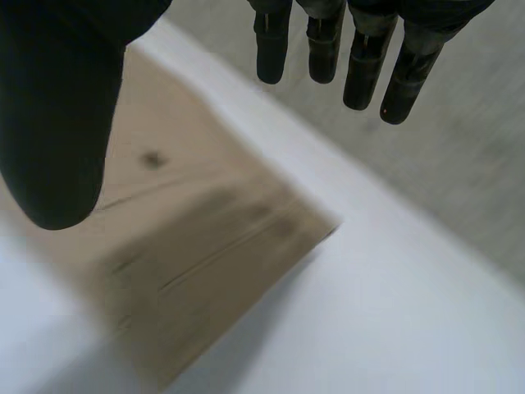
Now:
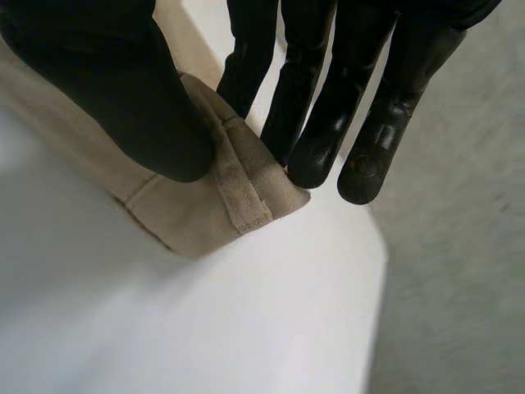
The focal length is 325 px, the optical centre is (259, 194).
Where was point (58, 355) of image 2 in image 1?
out of view
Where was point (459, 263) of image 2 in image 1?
out of view
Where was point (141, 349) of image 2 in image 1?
out of view
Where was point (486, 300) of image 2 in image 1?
out of view
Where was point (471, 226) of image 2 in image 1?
out of view
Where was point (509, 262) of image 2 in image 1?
out of view
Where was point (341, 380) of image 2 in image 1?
out of view
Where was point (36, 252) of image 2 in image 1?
out of view
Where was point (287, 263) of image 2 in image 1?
out of view
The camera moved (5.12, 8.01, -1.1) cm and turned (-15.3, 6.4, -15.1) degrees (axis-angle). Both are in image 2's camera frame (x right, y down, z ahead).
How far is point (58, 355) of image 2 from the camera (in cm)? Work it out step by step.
In image 1: out of view, so can't triangulate
Estimated depth: about 15.6 cm
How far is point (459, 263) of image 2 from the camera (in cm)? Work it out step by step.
In image 1: out of view, so can't triangulate
Estimated depth: about 60.3 cm
